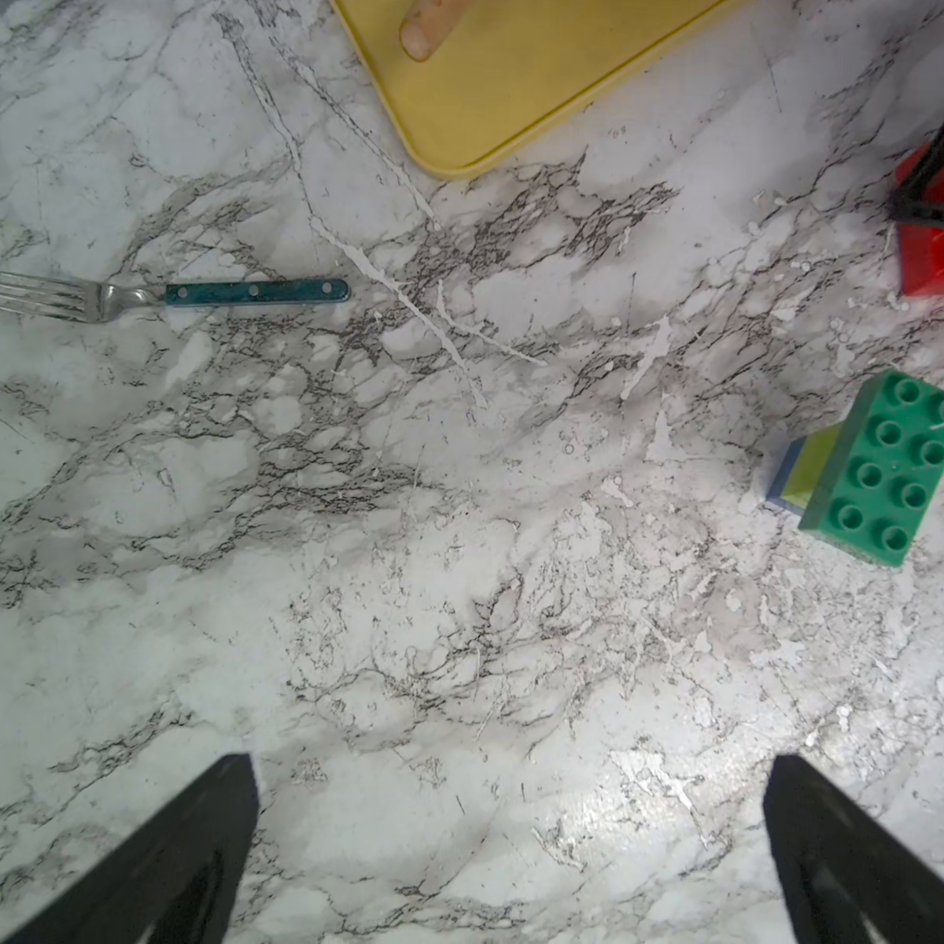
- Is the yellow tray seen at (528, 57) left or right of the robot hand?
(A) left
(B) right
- B
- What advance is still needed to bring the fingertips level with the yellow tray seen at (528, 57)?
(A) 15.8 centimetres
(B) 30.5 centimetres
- B
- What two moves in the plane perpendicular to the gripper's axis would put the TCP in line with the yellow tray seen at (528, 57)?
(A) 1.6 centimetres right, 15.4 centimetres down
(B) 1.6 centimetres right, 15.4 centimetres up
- B
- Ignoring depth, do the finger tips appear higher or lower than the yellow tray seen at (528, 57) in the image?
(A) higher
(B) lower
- B
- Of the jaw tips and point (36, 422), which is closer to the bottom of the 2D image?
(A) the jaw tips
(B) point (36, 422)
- A
